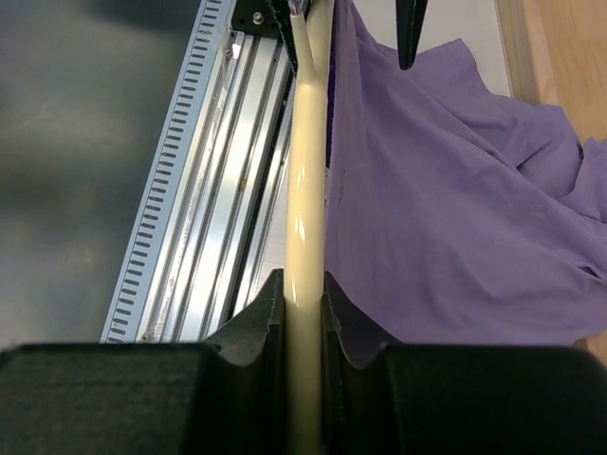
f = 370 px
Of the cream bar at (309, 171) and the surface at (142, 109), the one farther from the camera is the surface at (142, 109).
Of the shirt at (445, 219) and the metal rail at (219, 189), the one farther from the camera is the metal rail.
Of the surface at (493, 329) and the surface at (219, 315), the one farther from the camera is the surface at (219, 315).
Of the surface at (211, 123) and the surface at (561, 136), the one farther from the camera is the surface at (211, 123).
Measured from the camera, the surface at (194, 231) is 42.6 centimetres away.
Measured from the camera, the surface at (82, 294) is 42.6 centimetres away.
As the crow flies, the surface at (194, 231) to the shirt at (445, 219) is 27.0 centimetres.
